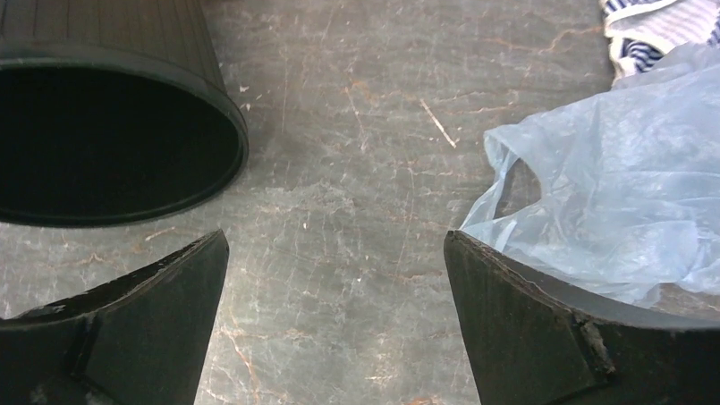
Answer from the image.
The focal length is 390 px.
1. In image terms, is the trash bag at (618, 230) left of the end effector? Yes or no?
No
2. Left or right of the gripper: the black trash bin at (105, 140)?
left
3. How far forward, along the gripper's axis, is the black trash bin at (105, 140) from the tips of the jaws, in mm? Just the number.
238
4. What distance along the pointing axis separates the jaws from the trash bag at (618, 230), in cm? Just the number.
9.2
